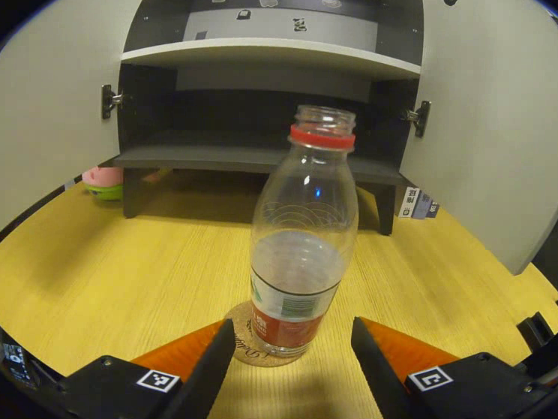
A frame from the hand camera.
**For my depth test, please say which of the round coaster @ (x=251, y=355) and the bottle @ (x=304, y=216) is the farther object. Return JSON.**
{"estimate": "round coaster"}

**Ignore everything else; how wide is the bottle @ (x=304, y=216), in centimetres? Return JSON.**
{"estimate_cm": 5.4}

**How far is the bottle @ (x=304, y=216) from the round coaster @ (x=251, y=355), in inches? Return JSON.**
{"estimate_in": 6.6}

